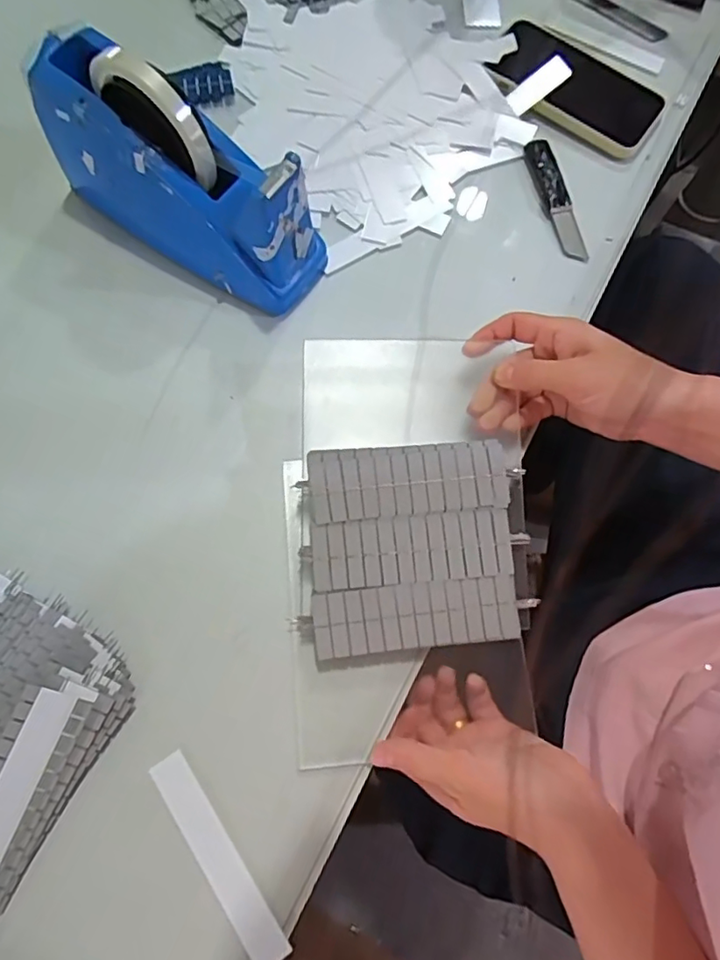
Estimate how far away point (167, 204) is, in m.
0.367
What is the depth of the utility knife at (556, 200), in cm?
47.4
